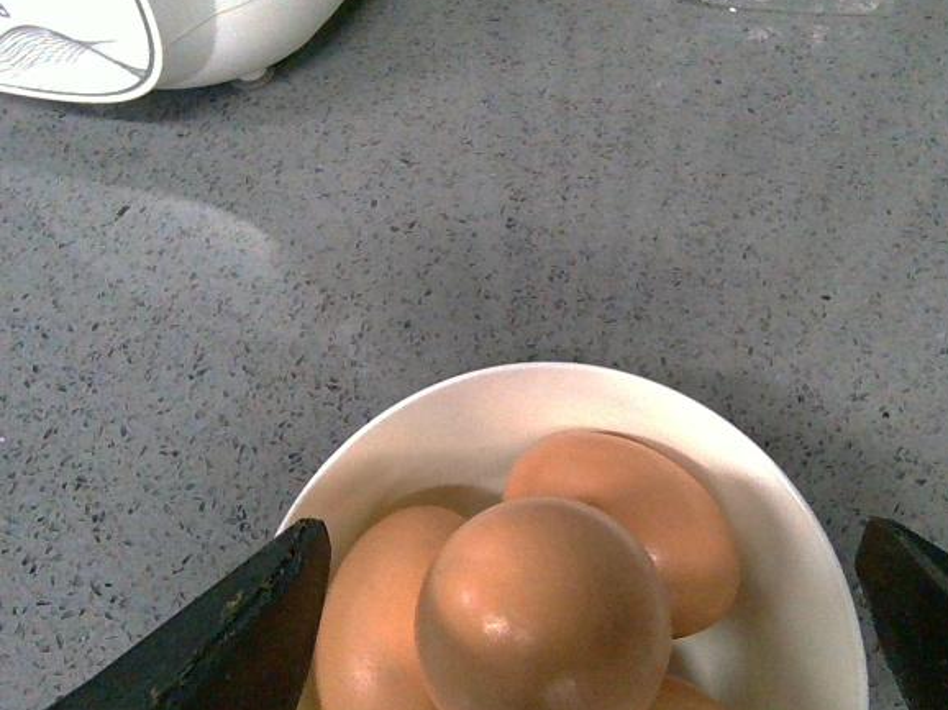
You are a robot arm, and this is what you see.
to reach the egg bowl at (814, 686) do the jaws go right? Reply YES or NO.
YES
Find the left/right offset of the smooth orange-brown egg at (610, 473) relative to the tips of the gripper. (Unit: inches)
right 0.4
The smooth orange-brown egg at (610, 473) — how far ahead of the fingertips along the approach axis? (Unit: inches) Number only.
1.3
